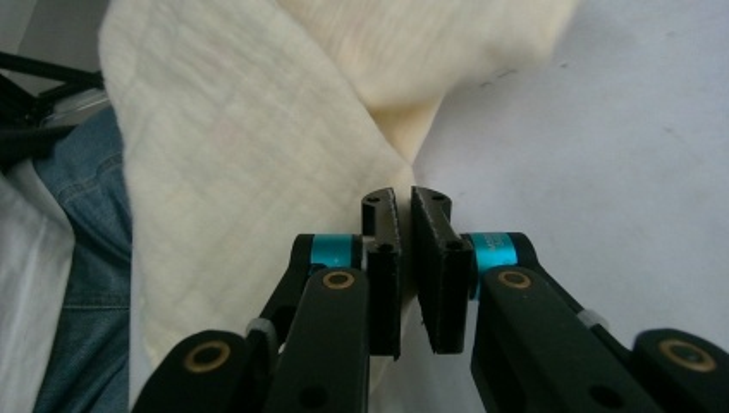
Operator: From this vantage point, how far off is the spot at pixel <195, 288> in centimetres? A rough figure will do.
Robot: 11 centimeters.
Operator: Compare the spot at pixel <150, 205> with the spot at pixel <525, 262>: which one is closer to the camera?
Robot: The spot at pixel <525, 262>.
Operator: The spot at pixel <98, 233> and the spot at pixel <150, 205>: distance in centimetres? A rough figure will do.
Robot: 20 centimeters.
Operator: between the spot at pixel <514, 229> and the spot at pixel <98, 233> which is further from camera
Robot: The spot at pixel <98, 233>.
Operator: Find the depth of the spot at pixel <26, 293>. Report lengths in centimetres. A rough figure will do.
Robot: 22 centimeters.
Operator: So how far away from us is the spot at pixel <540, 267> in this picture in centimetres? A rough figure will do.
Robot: 7 centimeters.
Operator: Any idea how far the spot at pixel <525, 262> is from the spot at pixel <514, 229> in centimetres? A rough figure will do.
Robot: 4 centimeters.
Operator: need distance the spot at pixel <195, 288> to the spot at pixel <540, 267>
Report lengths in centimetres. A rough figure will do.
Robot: 9 centimeters.
